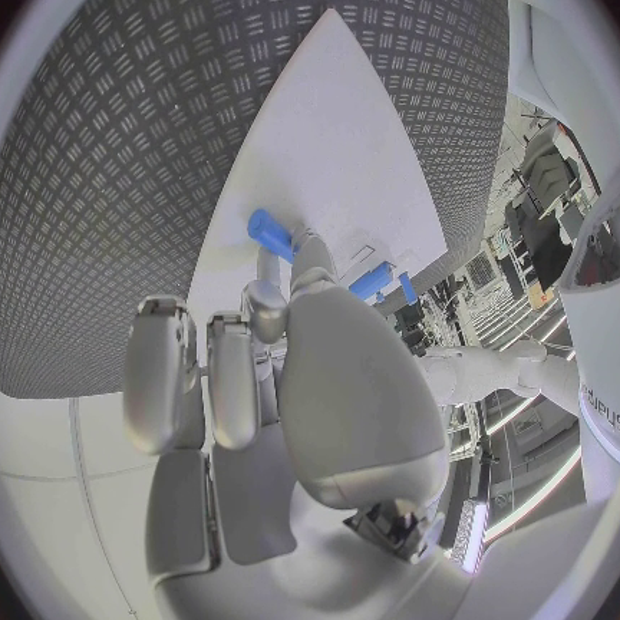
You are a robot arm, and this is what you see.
From the viewpoint of this photo, pixel (406, 145) is 4 in away.
The depth of pixel (452, 263) is 17 in.
Relative to pixel (188, 185), pixel (422, 211) is further back by 4 in.
In this image, the depth of pixel (424, 195) is roughly 6 in.
The distance between the camera and pixel (369, 234) comes out to 7 in.
The distance between the lens and pixel (158, 210) is 3 in.
The real-world distance between pixel (452, 263) and pixel (406, 145) is approximately 19 in.
